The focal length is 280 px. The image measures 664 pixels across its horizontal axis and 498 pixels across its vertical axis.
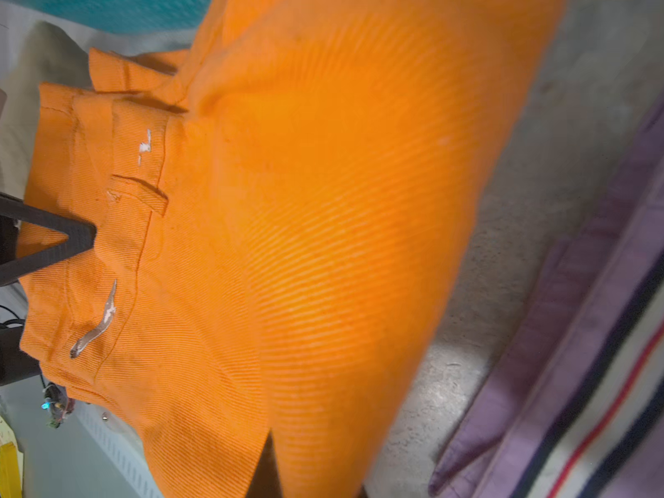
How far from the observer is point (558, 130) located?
0.13m

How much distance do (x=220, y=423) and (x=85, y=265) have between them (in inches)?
6.17

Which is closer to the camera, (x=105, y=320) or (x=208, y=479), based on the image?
(x=208, y=479)

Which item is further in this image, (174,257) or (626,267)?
(174,257)

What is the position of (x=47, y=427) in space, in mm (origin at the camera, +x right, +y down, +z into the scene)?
(-461, 269, 401)

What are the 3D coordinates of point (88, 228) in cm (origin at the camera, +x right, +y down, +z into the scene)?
(-17.7, -1.4, 18.7)

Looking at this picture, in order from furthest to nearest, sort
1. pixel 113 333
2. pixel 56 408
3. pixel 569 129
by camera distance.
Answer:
1. pixel 56 408
2. pixel 113 333
3. pixel 569 129

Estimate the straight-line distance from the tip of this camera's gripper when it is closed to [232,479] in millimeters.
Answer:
73

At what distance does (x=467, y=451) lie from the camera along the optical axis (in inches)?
5.66

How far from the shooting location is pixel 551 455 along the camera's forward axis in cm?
11.7

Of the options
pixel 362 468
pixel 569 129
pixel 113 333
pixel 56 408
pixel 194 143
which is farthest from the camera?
pixel 56 408

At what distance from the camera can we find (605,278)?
0.11 m

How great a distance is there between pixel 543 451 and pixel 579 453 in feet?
0.04

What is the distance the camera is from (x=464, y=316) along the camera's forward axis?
0.15 meters

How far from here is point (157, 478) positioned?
0.15m

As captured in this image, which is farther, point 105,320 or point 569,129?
point 105,320

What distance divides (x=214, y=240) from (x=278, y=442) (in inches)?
4.32

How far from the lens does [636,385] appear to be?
103 millimetres

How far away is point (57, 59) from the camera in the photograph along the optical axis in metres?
0.24

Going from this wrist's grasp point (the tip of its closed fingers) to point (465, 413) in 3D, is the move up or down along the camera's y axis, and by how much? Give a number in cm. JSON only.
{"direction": "down", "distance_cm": 2.7}

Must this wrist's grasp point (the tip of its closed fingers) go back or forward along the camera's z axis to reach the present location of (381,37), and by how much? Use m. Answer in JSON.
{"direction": "back", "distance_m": 0.035}

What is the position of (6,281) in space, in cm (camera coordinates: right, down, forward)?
(-22.3, 2.1, 17.0)

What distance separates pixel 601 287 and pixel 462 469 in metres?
0.10

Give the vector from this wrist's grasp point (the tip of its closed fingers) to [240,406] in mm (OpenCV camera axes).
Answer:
(-39, 22, 44)

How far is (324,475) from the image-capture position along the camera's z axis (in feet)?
0.21

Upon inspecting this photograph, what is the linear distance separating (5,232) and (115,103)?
4.63 inches
